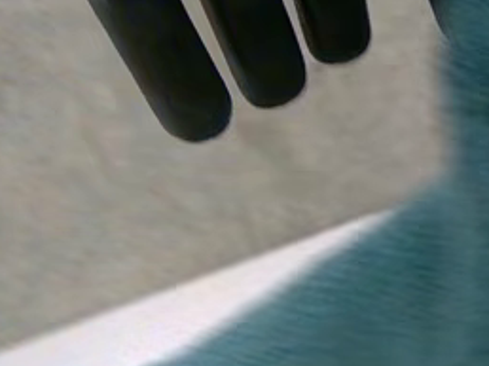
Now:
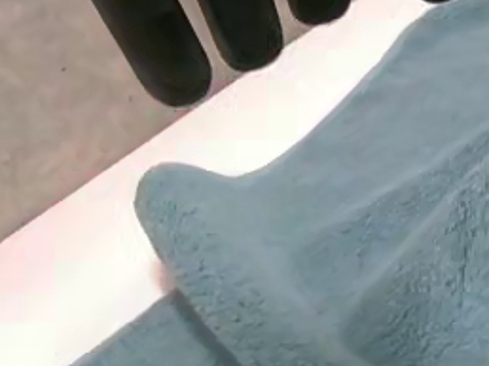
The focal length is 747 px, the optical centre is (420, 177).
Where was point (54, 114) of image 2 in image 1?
[132, 230]
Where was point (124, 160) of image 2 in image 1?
[183, 285]
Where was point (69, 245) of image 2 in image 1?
[87, 354]
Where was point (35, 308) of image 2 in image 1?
out of view
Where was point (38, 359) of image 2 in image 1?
out of view
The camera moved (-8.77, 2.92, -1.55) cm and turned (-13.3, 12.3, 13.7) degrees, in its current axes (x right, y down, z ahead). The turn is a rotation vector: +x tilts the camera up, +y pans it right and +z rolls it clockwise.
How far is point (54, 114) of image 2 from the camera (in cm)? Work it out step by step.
Same point in image 1: (132, 230)
Lens distortion: small
Corrected for the turn = (132, 230) rotated by (13.3, -12.3, -13.7) degrees = (-69, 148)
Disparity in x = -69 − 54 = -123 px
Pixels from centre = -69 − 420 = -489 px
Depth = (focal length × move right − pixels from centre × move ahead) ÷ disparity = (747 × (-8.77) − (-489) × (-1.55)) ÷ (-123) = (-6551.19 − 757.95) ÷ (-123) = -7309.14 ÷ (-123) = 59.4 cm
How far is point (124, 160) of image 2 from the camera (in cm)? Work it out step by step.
Same point in image 1: (183, 285)
Lens distortion: small
Corrected for the turn = (183, 285) rotated by (13.3, -12.3, -13.7) degrees = (12, 191)
Disparity in x = 12 − 124 = -112 px
Pixels from centre = 12 − 420 = -408 px
Depth = (focal length × move right − pixels from centre × move ahead) ÷ disparity = (747 × (-8.77) − (-408) × (-1.55)) ÷ (-112) = (-6551.19 − 632.4) ÷ (-112) = -7183.59 ÷ (-112) = 64.1 cm
